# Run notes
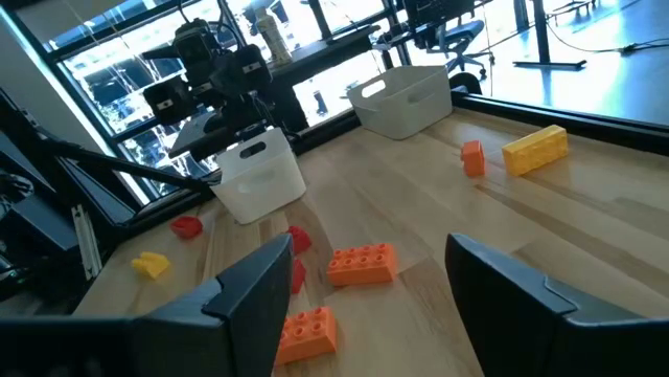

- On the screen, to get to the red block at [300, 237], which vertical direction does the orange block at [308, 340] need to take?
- up
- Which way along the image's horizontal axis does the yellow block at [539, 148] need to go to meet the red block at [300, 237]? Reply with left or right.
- left
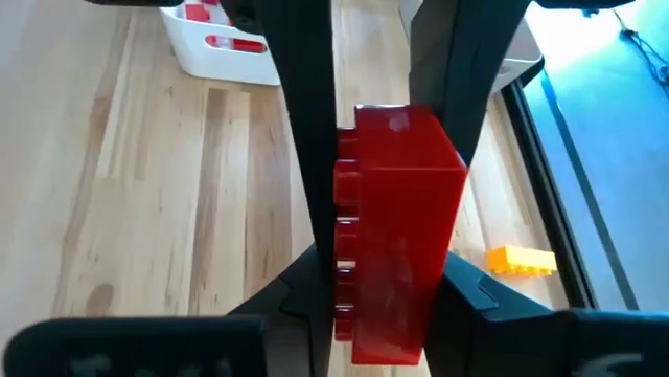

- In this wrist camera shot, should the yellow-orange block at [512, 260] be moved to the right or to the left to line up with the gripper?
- left
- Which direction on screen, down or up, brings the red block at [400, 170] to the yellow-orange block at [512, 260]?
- down
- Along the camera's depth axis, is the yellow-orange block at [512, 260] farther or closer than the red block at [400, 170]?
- farther
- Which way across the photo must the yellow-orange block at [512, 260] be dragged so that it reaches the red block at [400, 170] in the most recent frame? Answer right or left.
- left
